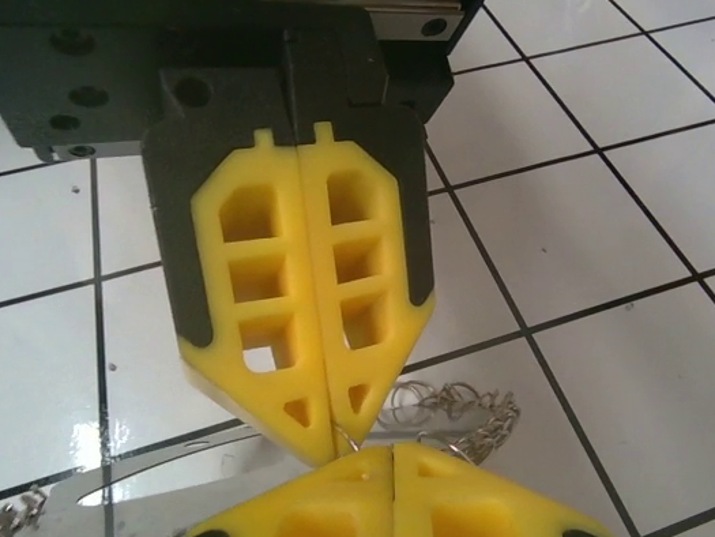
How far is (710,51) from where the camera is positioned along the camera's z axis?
0.381 metres

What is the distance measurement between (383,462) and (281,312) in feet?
0.109

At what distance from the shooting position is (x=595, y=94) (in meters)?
0.359

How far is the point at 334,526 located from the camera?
7.1 centimetres

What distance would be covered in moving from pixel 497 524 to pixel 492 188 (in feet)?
0.868

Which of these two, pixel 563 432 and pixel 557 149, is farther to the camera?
pixel 557 149

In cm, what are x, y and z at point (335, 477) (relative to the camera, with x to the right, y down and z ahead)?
(-0.3, 3.1, 7.8)

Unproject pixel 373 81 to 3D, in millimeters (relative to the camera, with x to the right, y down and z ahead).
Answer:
(3, -37, 106)

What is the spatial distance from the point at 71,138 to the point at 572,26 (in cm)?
39.8

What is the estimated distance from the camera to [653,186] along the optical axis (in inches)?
12.21

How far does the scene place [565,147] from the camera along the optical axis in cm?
33.1

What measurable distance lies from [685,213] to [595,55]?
0.151m

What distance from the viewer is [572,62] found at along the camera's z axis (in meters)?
0.380

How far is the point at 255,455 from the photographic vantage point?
232 mm

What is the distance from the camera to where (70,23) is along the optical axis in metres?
0.090

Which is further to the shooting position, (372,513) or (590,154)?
(590,154)

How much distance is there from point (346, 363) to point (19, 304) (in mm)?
248

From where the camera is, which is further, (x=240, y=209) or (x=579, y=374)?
(x=579, y=374)

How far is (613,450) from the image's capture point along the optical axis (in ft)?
0.741

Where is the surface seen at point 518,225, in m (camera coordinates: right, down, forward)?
(0.090, -0.024, 0.298)

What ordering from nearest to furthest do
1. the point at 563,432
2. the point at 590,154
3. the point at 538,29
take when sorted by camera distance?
the point at 563,432 → the point at 590,154 → the point at 538,29

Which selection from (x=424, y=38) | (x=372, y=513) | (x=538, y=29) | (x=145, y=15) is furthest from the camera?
(x=538, y=29)

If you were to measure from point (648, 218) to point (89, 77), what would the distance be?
291mm
